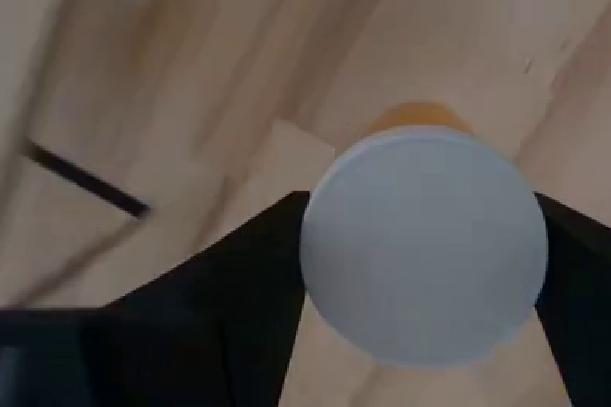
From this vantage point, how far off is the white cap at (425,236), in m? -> It's about 0.086 m away.
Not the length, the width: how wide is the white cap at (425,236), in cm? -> Somewhere near 4.3 cm.
